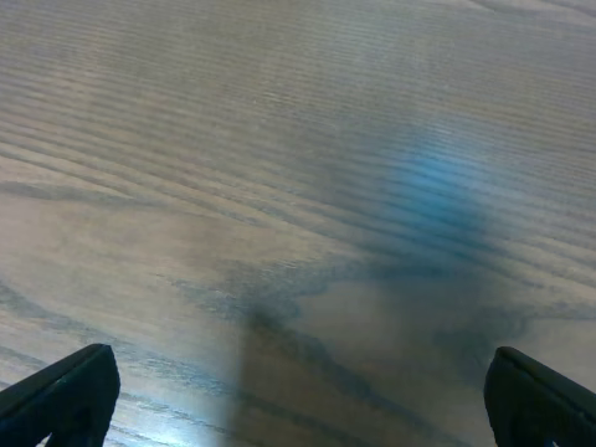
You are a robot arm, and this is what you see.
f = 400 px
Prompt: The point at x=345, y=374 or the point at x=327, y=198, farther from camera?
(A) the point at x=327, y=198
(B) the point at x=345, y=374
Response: (A) the point at x=327, y=198

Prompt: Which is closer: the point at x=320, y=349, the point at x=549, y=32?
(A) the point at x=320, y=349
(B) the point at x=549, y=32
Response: (A) the point at x=320, y=349

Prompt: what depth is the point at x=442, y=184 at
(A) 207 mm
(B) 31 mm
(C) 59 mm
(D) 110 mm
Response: (A) 207 mm

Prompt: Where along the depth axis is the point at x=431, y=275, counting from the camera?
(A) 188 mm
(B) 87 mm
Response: (A) 188 mm

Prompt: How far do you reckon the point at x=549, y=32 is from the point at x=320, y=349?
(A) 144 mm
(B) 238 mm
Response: (B) 238 mm

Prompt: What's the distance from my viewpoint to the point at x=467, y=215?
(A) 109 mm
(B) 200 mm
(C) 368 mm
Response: (B) 200 mm

